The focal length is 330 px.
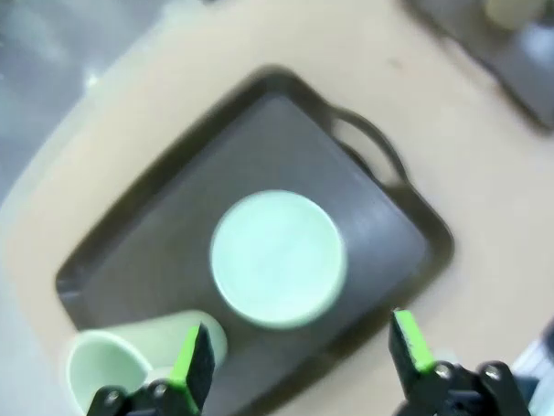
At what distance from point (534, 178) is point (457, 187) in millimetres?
107

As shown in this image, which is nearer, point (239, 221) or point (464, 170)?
point (239, 221)

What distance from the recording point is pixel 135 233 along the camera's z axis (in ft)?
1.19

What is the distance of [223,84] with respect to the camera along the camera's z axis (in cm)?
37.6

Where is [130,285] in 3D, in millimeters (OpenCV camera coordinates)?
(-171, 90, 354)

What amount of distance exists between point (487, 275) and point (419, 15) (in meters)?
0.33

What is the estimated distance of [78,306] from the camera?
355 mm

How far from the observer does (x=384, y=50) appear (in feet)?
1.15

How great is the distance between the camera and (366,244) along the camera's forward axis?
0.32 metres

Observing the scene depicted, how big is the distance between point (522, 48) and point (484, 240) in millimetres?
269

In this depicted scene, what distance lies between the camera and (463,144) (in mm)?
319

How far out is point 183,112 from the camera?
37.9 cm

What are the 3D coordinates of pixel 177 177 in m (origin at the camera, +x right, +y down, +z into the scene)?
(-0.112, -0.034, 0.362)

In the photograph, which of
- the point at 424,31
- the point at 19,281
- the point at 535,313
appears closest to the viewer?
the point at 535,313

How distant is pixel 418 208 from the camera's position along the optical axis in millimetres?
303

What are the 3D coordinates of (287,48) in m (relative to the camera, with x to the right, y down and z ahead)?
(0.013, -0.194, 0.371)

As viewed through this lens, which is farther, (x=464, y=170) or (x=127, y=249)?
(x=127, y=249)

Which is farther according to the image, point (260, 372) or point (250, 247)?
point (260, 372)

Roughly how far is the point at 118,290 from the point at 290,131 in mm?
271

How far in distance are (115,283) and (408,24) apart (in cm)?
48.1

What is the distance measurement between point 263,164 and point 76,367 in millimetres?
261

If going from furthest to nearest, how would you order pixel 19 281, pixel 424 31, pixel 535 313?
pixel 19 281
pixel 424 31
pixel 535 313

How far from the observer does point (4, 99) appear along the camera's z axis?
1.41 metres
